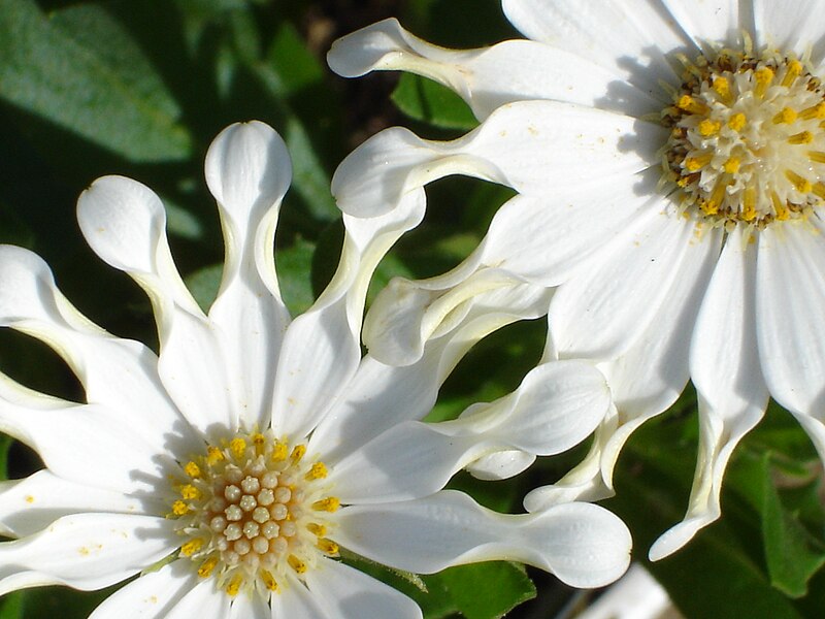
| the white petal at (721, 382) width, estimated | 6 mm. |
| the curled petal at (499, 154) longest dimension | 25 mm. |
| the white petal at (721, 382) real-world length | 26 mm. |
